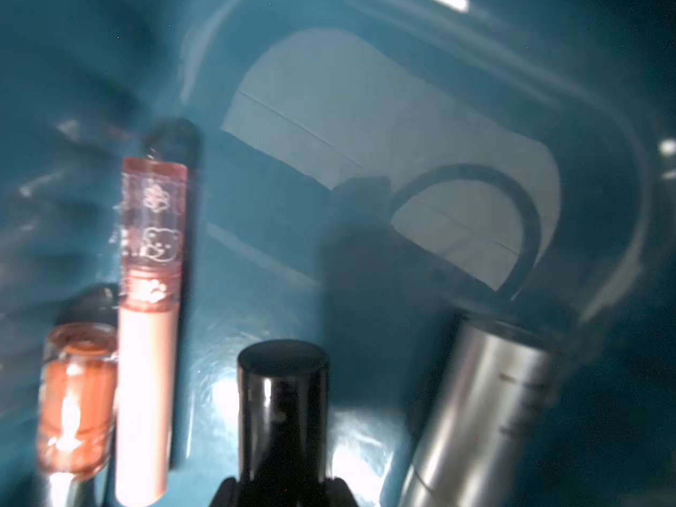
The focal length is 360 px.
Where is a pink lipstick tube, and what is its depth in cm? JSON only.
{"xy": [152, 222], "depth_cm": 9.4}
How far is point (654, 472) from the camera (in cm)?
8.1
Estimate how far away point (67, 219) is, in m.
0.10
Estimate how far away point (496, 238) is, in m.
0.09
